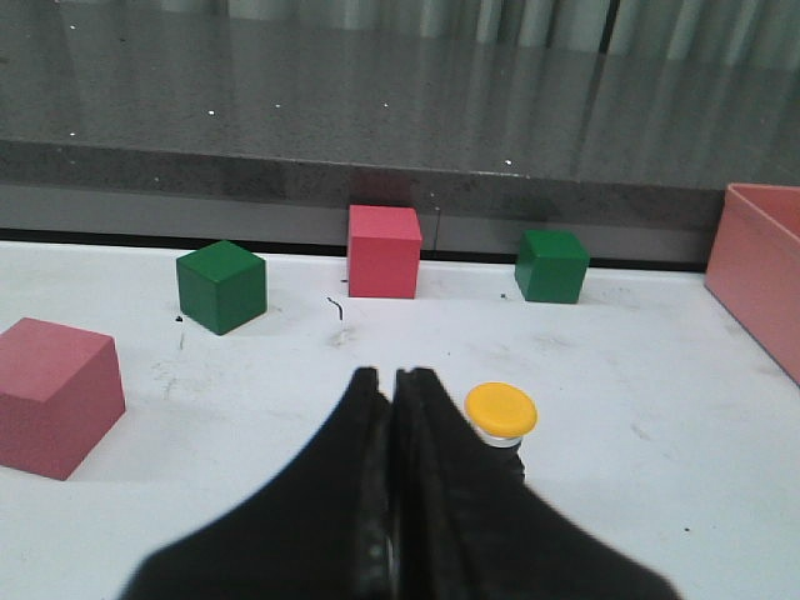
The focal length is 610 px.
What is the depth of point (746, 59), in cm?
121.8
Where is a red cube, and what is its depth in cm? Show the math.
Position in the image: (384, 238)
Edges: (382, 296), (386, 208)
Span in the image = √((386 − 382)² + (296 − 208)²) = 88 px
True span ≈ 7.9 cm
Distance = focal length × true span / span in the image = 610 × 7.9 / 88 = 54.8 cm
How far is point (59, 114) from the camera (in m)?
0.571
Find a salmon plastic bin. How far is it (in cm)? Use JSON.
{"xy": [754, 263], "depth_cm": 53.6}
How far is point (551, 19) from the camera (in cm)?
115.2
